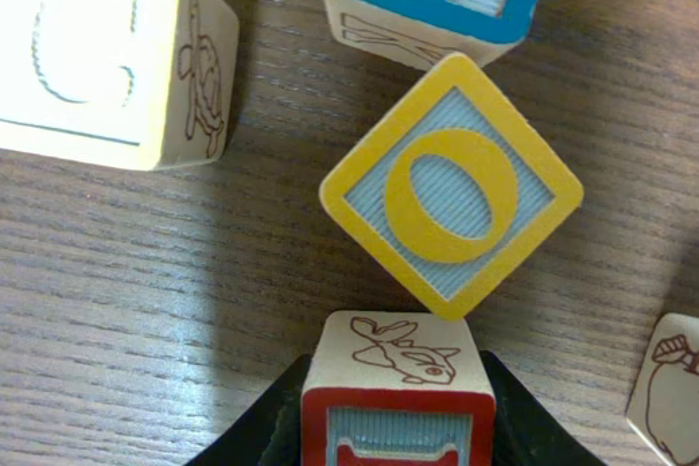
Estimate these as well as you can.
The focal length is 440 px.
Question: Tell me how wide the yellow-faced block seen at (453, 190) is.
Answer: 2.9 cm.

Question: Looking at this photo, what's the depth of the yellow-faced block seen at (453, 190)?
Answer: 6.4 cm.

